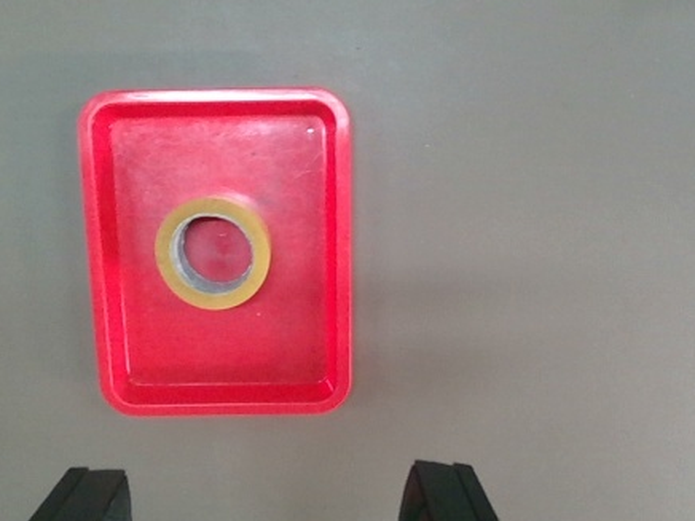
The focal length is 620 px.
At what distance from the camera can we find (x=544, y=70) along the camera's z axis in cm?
63.1

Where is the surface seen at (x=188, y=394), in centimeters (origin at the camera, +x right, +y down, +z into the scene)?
(-17.1, 14.4, 64.9)

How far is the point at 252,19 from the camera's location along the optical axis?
1.995 ft

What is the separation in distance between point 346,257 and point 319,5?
0.25 metres

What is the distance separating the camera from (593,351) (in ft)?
2.24

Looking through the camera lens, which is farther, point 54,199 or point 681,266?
point 681,266

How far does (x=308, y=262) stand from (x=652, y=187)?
364 millimetres

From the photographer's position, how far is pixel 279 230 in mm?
642

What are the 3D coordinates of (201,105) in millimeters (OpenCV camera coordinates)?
(-145, -152, 607)

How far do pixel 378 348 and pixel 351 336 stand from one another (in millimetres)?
32

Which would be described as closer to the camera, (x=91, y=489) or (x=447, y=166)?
(x=91, y=489)

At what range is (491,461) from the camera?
0.70 metres

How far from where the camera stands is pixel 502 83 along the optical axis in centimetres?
63.1

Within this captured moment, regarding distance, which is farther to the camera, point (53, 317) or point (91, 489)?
point (53, 317)

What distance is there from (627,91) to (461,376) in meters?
0.34

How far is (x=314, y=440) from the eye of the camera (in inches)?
26.83

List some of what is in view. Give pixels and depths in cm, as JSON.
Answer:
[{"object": "tape", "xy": [212, 297], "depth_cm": 60.5}, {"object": "red tray", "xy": [141, 360], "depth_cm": 65.4}]

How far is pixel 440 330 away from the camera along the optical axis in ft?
2.19
